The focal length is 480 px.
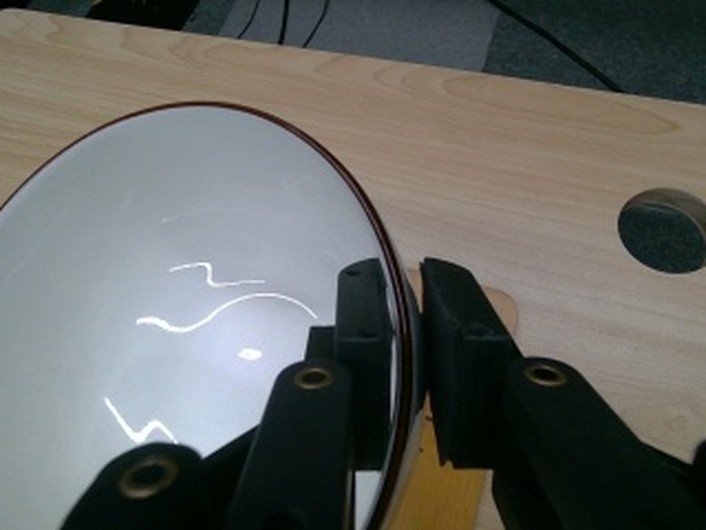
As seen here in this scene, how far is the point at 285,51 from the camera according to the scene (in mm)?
350

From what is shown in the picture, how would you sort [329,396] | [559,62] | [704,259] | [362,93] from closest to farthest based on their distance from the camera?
[329,396]
[704,259]
[362,93]
[559,62]

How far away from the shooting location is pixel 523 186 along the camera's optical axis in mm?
277

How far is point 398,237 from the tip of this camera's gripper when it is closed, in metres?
0.169

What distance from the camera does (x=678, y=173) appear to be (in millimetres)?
264

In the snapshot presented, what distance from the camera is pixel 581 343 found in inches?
9.39

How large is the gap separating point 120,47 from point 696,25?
4.230 feet

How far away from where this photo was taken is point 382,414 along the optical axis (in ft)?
0.246

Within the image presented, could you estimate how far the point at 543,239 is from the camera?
263 mm

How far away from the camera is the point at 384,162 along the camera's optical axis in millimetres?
299

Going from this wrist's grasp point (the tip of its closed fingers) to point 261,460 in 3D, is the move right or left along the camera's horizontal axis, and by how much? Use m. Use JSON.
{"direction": "left", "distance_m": 0.022}

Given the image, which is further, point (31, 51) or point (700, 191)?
point (31, 51)

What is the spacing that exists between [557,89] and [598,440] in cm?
29.4

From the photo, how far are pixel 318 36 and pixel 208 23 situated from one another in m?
0.306

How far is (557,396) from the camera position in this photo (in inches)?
2.52

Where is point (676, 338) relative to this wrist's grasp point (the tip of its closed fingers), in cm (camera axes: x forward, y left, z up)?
(12.0, -14.8, -3.0)

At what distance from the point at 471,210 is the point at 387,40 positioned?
106.4cm

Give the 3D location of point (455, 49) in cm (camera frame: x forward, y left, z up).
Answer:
(115.6, -24.9, 52.3)

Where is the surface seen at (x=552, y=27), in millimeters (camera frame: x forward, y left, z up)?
(1169, -494, 587)

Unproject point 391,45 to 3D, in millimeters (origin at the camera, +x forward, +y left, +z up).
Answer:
(1190, -97, 547)

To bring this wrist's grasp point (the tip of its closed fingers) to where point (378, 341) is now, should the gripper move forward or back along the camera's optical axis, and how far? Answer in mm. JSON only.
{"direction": "back", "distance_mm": 38}

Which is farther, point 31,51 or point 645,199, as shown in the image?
point 31,51

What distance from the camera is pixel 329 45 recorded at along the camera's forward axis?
1219 mm

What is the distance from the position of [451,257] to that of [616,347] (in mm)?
95

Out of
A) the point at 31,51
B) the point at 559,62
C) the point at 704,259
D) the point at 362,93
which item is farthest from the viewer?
the point at 559,62

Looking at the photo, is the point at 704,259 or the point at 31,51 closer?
the point at 704,259

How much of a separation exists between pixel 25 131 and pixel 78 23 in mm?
107
